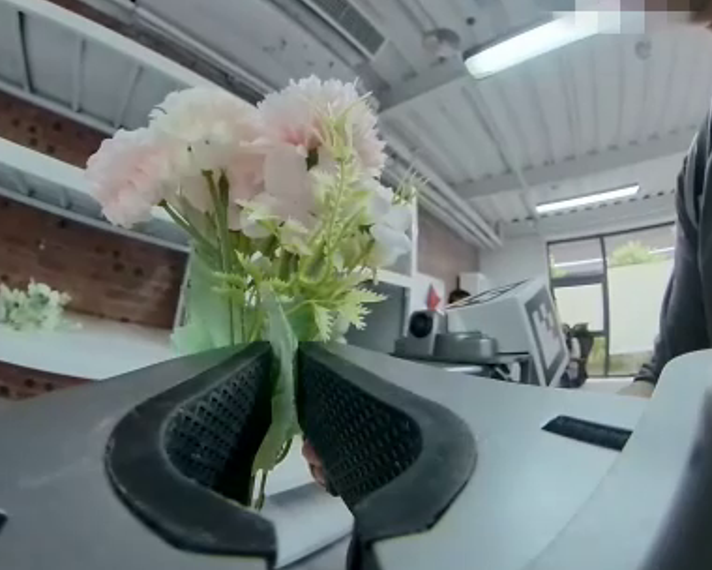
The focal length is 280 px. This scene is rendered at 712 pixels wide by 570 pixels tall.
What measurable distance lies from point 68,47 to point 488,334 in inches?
45.35

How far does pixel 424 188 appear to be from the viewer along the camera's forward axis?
2.658m

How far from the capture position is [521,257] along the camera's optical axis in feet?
15.026

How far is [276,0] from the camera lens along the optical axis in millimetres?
884

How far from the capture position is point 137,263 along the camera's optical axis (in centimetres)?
101.4

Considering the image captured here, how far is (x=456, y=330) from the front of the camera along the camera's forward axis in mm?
186

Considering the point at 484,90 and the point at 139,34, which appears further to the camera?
the point at 484,90

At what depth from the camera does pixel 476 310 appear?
17.5 cm

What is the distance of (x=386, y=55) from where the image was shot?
1.528 metres

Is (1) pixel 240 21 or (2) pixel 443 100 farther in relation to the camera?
(2) pixel 443 100

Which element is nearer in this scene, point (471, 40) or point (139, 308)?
point (139, 308)

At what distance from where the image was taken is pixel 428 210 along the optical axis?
11.210 ft

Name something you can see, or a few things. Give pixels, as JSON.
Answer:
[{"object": "pink heads", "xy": [252, 167]}]

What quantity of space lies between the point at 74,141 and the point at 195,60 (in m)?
0.856

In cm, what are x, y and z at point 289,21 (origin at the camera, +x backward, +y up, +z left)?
(-96.7, 125.4, 25.0)

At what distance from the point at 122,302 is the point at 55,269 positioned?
1.057 feet

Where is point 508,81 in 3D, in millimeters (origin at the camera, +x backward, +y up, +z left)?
(-1723, 1375, -1222)

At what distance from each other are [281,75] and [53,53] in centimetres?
123.9
